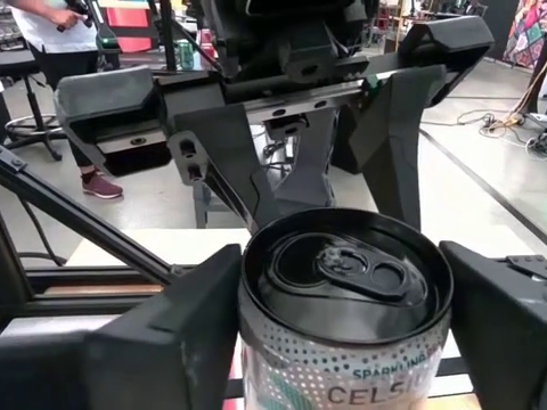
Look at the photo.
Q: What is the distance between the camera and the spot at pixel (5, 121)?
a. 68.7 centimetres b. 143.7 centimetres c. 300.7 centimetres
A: c.
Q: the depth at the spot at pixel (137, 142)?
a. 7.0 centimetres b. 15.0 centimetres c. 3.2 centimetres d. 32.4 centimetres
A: b.
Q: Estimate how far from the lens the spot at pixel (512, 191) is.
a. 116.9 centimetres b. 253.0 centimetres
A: b.
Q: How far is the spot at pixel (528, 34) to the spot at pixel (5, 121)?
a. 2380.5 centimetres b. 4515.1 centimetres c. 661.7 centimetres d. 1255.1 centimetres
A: c.
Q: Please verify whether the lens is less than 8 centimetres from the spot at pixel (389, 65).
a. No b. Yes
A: a.
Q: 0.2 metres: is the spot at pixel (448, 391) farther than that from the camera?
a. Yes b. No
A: a.
